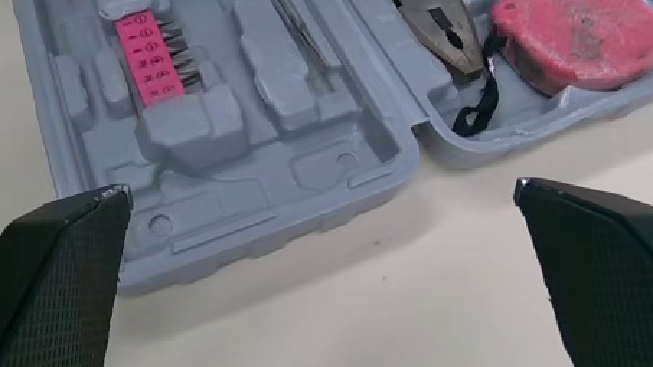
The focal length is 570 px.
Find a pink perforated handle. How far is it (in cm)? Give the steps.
Position in the image: (153, 69)
Endpoints: (129, 65), (168, 50)
Size in the image = sqrt((168 - 129)^2 + (65 - 50)^2) = 42 px
Actual size ≈ 1.6 cm
Distance = focal length * actual size / size in the image = 570 * 1.6 / 42 = 21.7 cm
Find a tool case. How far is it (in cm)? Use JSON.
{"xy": [277, 148], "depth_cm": 20.5}
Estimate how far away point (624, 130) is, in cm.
22.5
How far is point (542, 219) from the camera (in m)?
0.10
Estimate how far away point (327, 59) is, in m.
0.22
